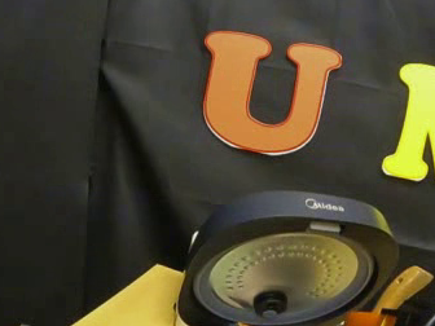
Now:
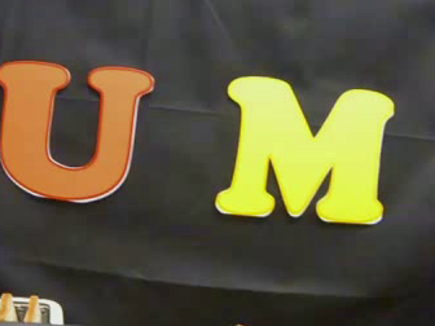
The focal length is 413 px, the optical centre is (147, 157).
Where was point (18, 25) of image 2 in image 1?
[224, 1]
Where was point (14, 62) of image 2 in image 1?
[222, 32]
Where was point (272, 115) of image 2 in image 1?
[433, 97]
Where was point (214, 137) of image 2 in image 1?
[385, 111]
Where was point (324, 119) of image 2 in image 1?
out of view
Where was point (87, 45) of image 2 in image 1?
[285, 24]
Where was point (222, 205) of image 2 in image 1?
[386, 167]
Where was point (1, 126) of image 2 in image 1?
[207, 84]
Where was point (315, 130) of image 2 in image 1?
out of view
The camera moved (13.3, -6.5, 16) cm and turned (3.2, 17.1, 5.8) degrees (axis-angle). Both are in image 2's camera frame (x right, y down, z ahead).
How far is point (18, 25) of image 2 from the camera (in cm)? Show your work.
Same point in image 1: (224, 1)
Lens distortion: too large to triangulate
Estimated depth ≈ 78.3 cm
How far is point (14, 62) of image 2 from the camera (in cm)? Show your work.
Same point in image 1: (222, 32)
Lens distortion: too large to triangulate
Estimated depth ≈ 78.6 cm
